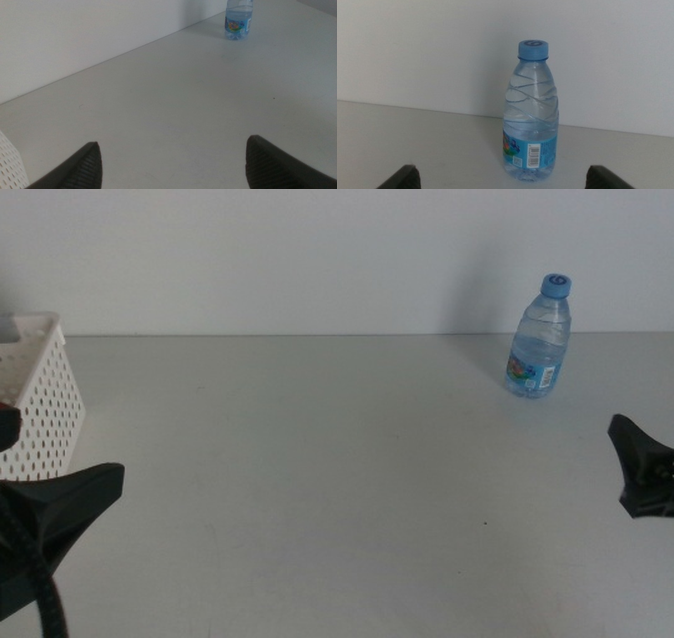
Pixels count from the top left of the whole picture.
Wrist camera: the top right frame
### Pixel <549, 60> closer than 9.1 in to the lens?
no

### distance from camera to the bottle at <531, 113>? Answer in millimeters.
355 mm, roughly.

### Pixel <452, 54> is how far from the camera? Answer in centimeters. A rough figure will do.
Somewhere near 50 cm.

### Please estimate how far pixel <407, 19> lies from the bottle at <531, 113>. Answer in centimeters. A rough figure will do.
Approximately 26 cm.

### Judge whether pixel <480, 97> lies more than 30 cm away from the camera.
yes

